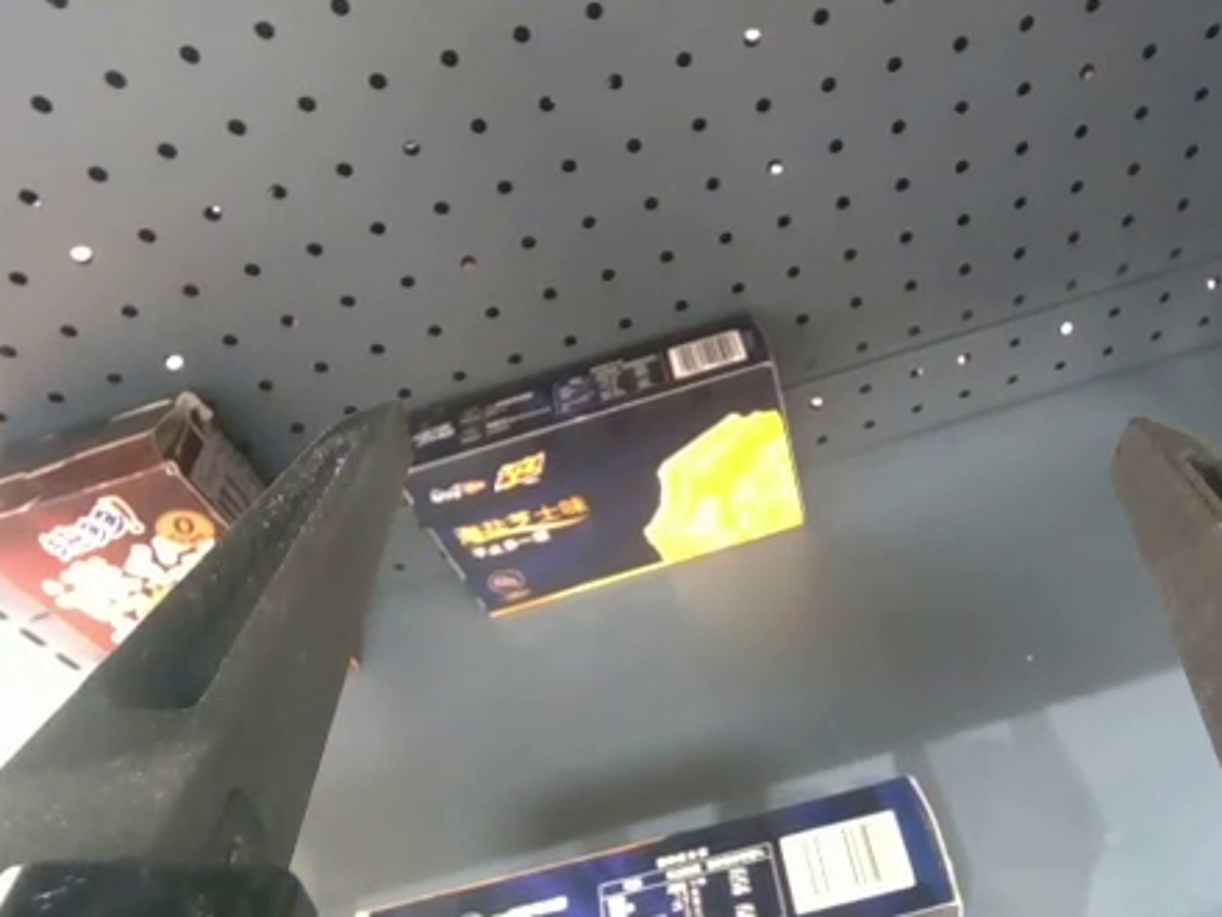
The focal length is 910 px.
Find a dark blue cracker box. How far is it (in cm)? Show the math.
Position in the image: (598, 471)
Opposite edges: (420, 525), (784, 416)
Span in pixels = sqrt((784 - 420)**2 + (525 - 416)**2) = 380 px
True span ~ 16.5 cm
Depth = focal length * true span / span in pixels = 910 * 16.5 / 380 = 39.5 cm
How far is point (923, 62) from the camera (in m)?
0.335
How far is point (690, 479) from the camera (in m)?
0.409
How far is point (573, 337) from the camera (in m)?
0.394
